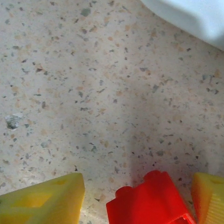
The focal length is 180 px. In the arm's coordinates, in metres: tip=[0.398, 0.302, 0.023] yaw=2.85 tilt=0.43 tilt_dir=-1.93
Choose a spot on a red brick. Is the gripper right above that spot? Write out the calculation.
Red brick: pixel (148, 205)
Spot straight below the gripper: (137, 181)
Error right in the picture ≈ 0.004 m
Error up in the picture ≈ -0.003 m
Picture right, in the arm's axes = (cos(yaw), sin(yaw)) = (cos(2.85), sin(2.85)) = (-0.958, 0.287)
Picture up, in the arm's axes = (-sin(yaw), cos(yaw)) = (-0.287, -0.958)
Move = error right × picture right + error up × picture up = 0.004 × (-0.958, 0.287) + (-0.003) × (-0.287, -0.958) = (-0.003, 0.004) m
Target = tip + move = (0.398, 0.302) + (-0.003, 0.004) = (0.395, 0.306) m
Distance to move = √((-0.003)² + 0.004²) = 0.005 m
Lined up (within 0.02 m)? 0.005 < 0.02, so yes
